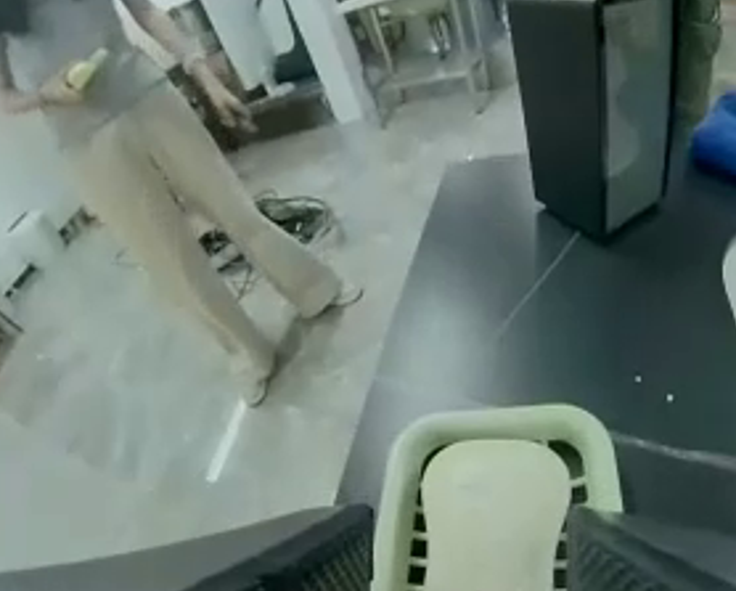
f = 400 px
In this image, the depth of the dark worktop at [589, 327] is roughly 0.18 metres.
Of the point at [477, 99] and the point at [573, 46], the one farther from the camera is the point at [477, 99].
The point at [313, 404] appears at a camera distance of 1.33 metres.
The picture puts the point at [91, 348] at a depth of 2.33 metres.
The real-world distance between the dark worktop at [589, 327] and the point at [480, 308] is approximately 0.06 metres.
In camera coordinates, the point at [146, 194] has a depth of 0.98 metres.
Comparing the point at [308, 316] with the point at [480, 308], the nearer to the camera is the point at [480, 308].
